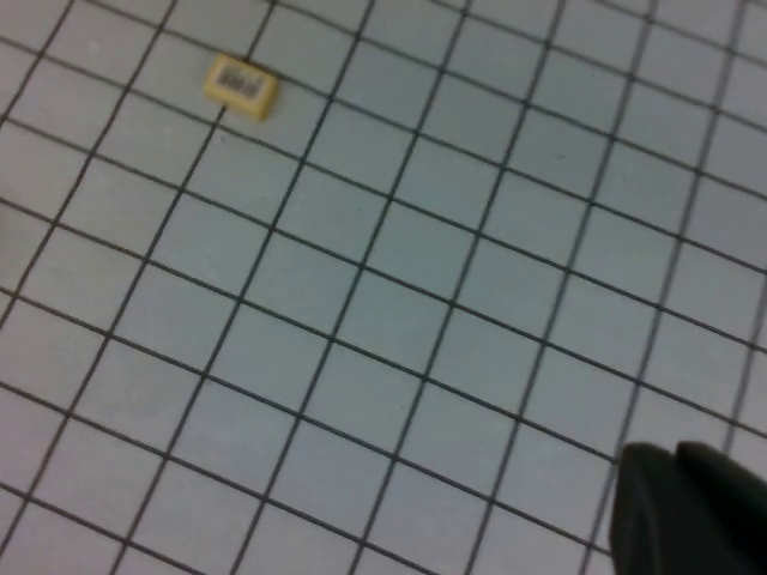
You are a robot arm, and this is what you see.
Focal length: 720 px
| the eraser grasp width (inches) | 1.0 |
| the eraser length (inches) | 1.5 |
| camera depth of the eraser (inches) | 15.6 |
